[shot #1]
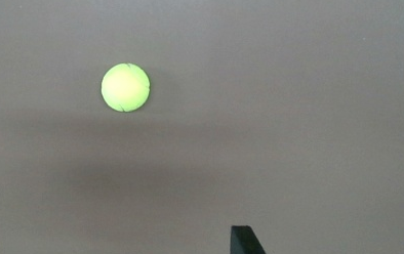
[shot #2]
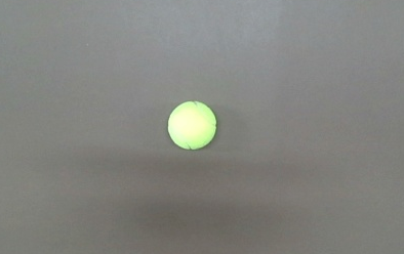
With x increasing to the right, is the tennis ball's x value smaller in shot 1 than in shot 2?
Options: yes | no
yes
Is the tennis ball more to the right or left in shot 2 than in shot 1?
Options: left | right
right
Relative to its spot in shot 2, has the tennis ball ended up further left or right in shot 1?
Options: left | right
left
